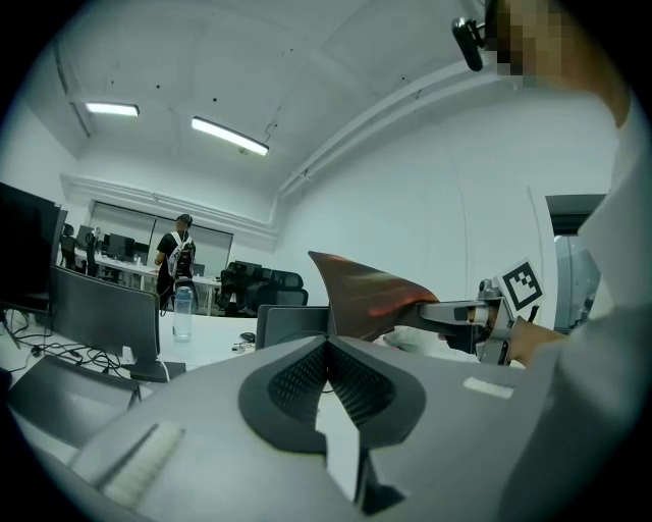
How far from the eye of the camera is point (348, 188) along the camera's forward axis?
77.12 inches

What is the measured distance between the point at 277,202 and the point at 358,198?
6.786 ft

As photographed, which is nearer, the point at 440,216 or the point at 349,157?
the point at 440,216

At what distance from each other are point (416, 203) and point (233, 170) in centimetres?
335.4

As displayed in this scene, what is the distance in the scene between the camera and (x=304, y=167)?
7.419 feet

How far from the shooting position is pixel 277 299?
1323 millimetres

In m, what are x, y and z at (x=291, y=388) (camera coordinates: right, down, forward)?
(-0.018, 0.068, 0.067)

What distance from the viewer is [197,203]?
7.045 feet

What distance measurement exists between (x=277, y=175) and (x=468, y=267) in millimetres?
3587

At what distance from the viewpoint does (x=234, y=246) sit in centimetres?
310.7

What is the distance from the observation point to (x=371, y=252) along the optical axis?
4.871ft

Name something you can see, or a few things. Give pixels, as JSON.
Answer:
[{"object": "person", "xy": [180, 257]}]

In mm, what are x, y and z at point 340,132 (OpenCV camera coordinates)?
(187, -1547, 1523)

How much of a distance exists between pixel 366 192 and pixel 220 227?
2.991 m

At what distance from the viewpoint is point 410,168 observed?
4.160 feet

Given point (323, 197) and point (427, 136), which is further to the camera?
point (323, 197)

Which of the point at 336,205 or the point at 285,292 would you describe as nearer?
the point at 285,292

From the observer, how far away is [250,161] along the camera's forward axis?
8.651 feet
